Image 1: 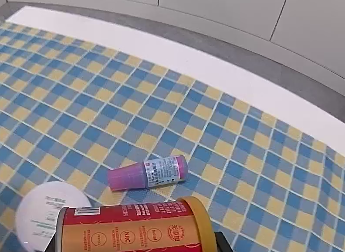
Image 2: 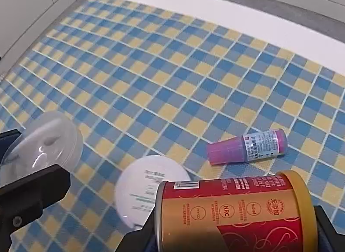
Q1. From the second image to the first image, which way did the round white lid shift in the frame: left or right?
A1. left

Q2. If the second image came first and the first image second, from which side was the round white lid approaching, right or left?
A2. right

